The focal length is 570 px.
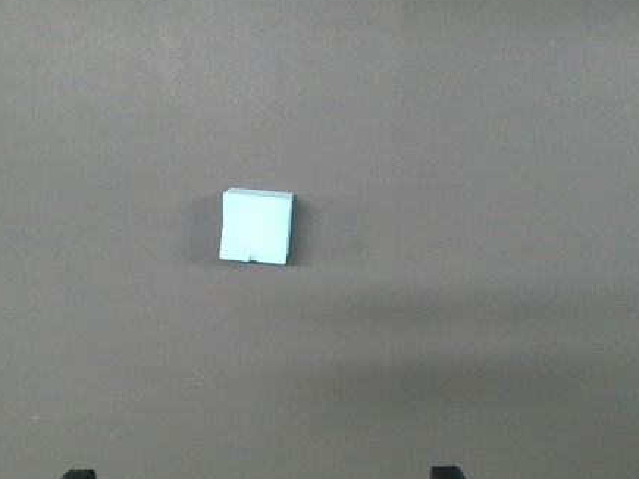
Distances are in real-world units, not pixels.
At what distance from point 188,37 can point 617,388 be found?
572 millimetres

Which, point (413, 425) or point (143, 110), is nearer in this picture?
point (143, 110)

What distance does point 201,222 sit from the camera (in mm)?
575

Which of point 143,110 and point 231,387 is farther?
point 231,387

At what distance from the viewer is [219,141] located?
56.3 cm

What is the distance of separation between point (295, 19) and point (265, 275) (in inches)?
9.68

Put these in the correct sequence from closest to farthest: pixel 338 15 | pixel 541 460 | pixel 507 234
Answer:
pixel 338 15, pixel 507 234, pixel 541 460

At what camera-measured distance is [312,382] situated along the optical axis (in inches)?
23.77

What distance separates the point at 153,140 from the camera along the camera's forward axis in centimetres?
56.1

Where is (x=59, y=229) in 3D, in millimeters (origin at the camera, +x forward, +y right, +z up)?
(571, -264, 9)

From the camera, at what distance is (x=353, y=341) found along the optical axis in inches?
23.53

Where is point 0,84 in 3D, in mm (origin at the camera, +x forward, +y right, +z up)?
(548, -306, 148)

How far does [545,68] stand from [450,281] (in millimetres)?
222

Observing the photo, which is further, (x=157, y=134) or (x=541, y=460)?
(x=541, y=460)

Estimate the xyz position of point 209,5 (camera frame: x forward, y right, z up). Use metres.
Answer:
(0.542, -0.102, 0.216)

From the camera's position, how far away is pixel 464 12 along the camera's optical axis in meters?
0.549

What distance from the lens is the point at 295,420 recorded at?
0.610 meters

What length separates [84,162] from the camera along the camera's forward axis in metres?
0.562

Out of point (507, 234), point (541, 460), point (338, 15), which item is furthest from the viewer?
point (541, 460)

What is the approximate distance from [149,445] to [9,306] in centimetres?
21.2

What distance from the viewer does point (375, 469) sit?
0.621 meters

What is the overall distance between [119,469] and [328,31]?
513 millimetres

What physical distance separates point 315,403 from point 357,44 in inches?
14.42
